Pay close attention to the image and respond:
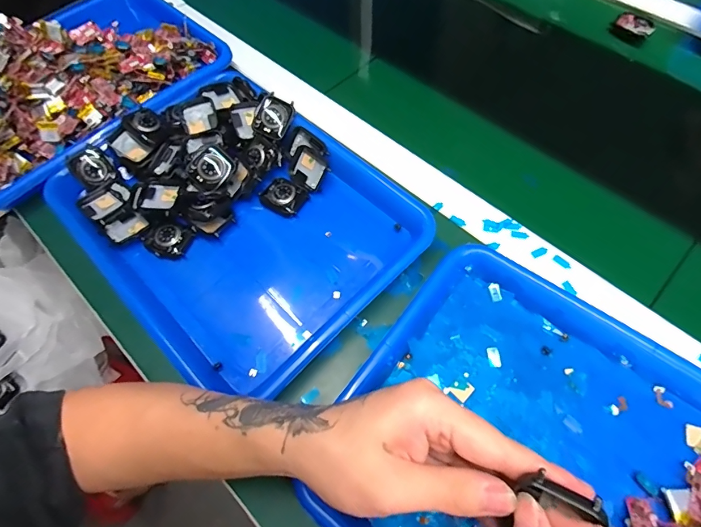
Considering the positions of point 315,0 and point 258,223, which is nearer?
point 258,223

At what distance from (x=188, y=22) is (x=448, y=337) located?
47.0cm

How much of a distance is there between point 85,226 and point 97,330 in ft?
0.70

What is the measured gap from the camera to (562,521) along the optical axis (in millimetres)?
176

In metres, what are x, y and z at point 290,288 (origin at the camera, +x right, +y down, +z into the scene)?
(-0.056, 0.023, 0.385)

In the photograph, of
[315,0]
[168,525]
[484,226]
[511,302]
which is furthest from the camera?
[168,525]

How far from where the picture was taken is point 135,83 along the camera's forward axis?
470mm

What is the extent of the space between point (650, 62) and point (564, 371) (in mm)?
483

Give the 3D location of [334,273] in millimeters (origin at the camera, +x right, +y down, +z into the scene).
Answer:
(-15, 9, 388)

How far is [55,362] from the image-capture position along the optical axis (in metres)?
0.54

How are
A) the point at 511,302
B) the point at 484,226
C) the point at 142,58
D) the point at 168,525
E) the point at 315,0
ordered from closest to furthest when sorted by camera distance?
the point at 511,302
the point at 484,226
the point at 142,58
the point at 315,0
the point at 168,525

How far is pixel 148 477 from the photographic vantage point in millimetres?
287

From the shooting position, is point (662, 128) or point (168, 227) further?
point (662, 128)

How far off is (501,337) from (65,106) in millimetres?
507

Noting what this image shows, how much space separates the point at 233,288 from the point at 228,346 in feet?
0.18

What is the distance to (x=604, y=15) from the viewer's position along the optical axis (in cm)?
60.8

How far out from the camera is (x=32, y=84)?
0.44 m

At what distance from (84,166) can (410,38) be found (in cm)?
75.9

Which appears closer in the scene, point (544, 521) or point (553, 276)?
point (544, 521)

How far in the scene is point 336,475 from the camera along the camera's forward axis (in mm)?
205

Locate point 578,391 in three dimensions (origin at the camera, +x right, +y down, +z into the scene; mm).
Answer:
(180, 101, 325)

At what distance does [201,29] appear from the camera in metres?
0.51

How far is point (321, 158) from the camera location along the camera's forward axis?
1.379 ft
